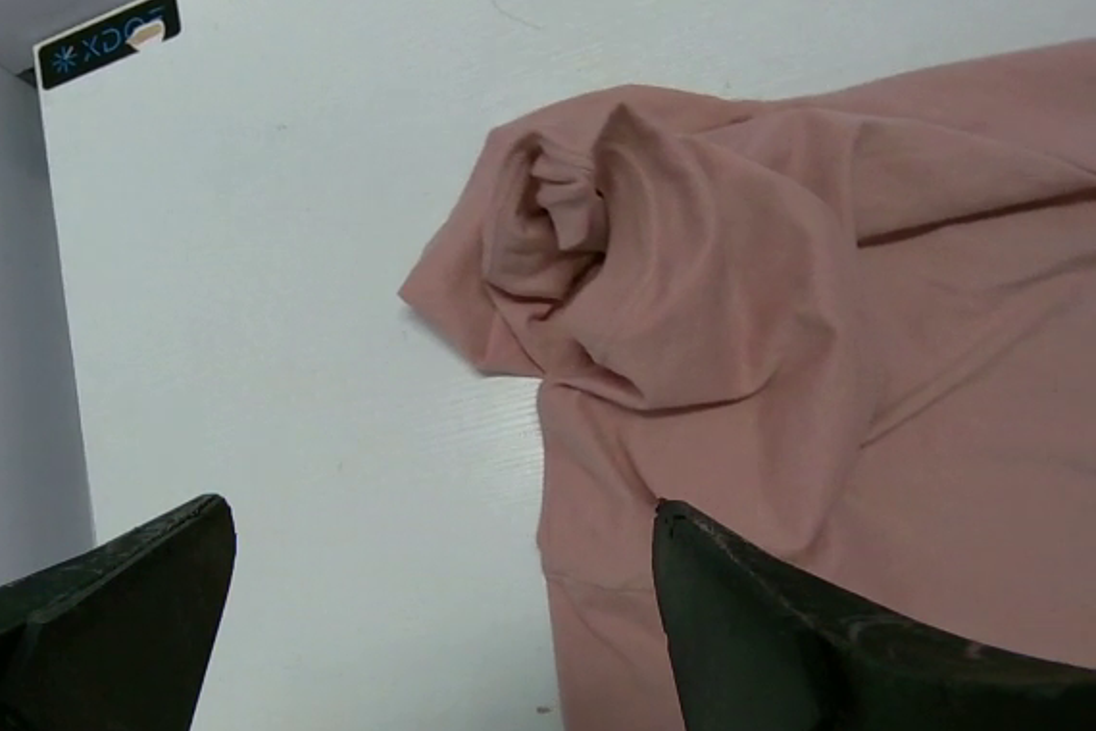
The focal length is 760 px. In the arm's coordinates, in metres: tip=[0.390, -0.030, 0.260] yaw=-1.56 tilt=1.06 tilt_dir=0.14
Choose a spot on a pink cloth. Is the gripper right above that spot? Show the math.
Pink cloth: at (802, 318)
Spot straight below the gripper: (570, 540)
Offset right in the image: about 0.109 m
Offset up in the image: about 0.097 m
Image right, in the arm's axes = (cos(yaw), sin(yaw)) = (cos(-1.56), sin(-1.56)) = (0.011, -1.000)
Image up, in the arm's axes = (-sin(yaw), cos(yaw)) = (1.000, 0.011)
Move = offset right * image right + offset up * image up = 0.109 * (0.011, -1.000) + 0.097 * (1.000, 0.011) = (0.098, -0.108) m
Goal = tip + move = (0.390, -0.030) + (0.098, -0.108) = (0.488, -0.138) m
Length of the move = sqrt(0.098^2 + (-0.108)^2) = 0.146 m
Lined up (within 0.02 m)? 0.146 >= 0.02, so no
